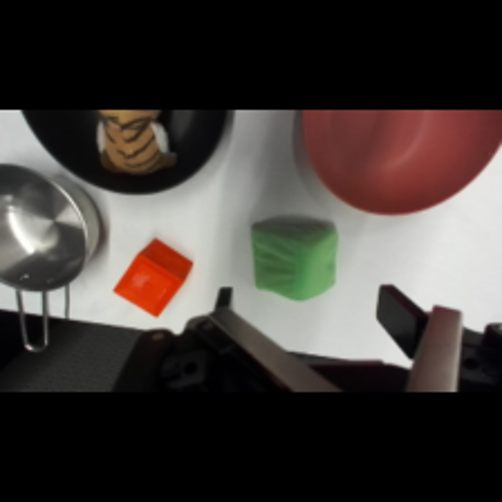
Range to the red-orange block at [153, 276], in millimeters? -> Approx. 289 mm.
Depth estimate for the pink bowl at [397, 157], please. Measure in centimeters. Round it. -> Approx. 29 cm.
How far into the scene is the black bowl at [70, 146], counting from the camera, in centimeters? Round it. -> Approx. 25 cm.
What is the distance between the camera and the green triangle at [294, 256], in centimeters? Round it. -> Approx. 29 cm.
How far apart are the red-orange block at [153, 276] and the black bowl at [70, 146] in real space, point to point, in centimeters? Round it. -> Approx. 14 cm.
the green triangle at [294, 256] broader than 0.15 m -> No.
